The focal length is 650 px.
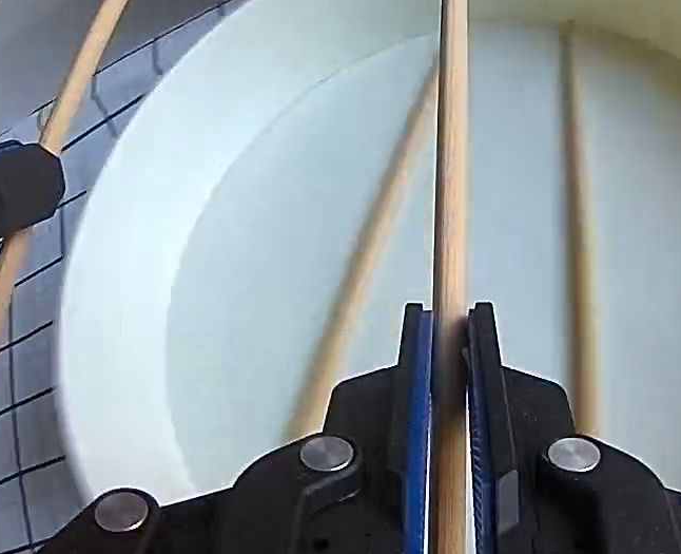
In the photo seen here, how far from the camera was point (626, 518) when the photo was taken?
0.216ft

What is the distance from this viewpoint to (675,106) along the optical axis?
0.230 metres

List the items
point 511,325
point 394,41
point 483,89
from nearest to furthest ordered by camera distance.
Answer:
point 511,325, point 483,89, point 394,41

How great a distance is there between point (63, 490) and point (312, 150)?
20.7cm

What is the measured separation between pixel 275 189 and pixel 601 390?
0.533 ft

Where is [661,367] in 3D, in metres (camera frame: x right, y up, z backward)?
(0.104, -0.033, -0.194)

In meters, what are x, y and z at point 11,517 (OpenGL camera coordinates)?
(-0.176, -0.131, -0.295)

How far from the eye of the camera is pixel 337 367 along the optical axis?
23.7cm

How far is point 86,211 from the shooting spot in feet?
0.790

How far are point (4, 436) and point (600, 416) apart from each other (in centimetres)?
30.0

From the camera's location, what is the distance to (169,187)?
27.8 cm

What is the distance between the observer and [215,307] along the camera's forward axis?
0.887 feet

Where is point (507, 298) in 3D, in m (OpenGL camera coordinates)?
(0.059, -0.008, -0.225)

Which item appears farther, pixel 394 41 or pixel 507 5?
pixel 394 41

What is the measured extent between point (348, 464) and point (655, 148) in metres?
0.202

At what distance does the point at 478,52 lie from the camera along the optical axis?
276 millimetres

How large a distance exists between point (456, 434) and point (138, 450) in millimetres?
157

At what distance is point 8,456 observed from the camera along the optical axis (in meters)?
0.313

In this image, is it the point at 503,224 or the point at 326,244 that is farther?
the point at 326,244

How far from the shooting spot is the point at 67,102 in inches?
6.24

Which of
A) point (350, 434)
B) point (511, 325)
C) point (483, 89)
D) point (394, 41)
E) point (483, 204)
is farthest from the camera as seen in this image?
point (394, 41)

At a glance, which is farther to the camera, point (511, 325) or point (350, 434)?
point (511, 325)

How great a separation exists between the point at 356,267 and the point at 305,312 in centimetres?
2.7
